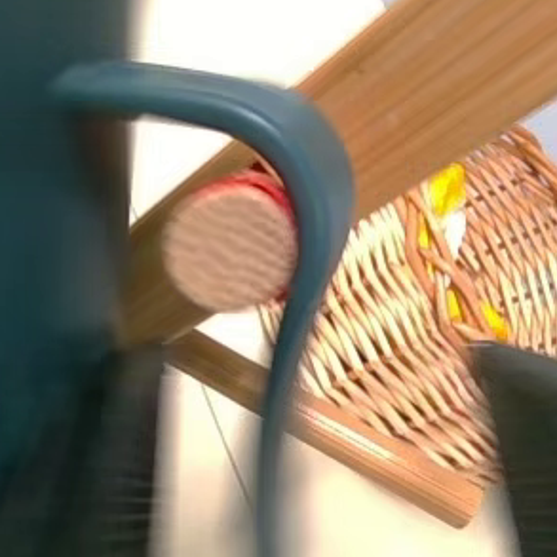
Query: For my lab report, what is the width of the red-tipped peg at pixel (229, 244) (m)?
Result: 0.016 m
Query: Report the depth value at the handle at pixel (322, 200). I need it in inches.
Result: 3.1 in
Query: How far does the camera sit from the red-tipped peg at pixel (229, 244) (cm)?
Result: 8.6 cm
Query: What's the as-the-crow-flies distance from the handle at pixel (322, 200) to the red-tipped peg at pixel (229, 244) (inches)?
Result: 0.5 in
